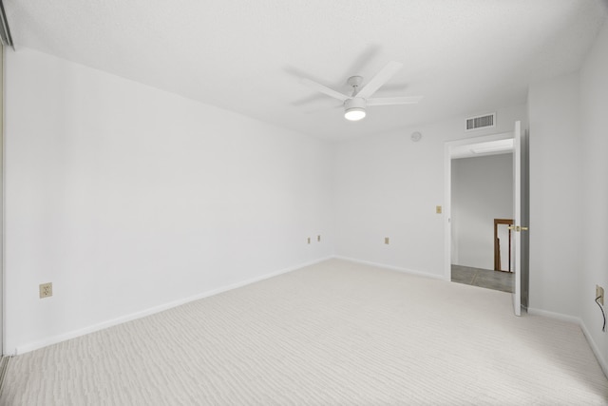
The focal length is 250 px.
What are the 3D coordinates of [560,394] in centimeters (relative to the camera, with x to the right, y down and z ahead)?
(159, 118, 158)

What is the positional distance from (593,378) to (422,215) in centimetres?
268

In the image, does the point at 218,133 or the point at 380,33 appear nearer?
the point at 380,33

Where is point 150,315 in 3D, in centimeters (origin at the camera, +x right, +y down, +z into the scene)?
(-164, 120, 272)

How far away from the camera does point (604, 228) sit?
73.2 inches

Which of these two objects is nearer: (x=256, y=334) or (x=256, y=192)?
(x=256, y=334)

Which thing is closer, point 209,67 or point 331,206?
point 209,67

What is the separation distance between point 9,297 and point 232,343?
1760 millimetres

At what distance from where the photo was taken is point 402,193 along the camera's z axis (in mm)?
4426

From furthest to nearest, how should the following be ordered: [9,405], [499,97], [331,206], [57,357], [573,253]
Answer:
[331,206], [499,97], [573,253], [57,357], [9,405]

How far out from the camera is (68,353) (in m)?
2.03

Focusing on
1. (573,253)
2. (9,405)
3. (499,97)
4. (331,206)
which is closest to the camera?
(9,405)

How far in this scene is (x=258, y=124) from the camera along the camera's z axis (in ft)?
13.0

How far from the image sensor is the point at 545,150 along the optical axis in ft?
8.66

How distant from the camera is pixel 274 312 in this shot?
2803 millimetres

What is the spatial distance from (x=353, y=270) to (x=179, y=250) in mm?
2818

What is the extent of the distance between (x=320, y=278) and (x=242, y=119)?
8.81 ft

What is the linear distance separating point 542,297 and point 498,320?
59cm

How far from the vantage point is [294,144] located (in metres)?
4.57

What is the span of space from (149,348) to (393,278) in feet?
10.9

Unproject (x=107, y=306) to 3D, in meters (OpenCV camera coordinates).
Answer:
(-1.90, 1.00, 2.47)

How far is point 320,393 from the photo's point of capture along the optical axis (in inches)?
63.2

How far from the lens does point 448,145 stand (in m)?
3.91
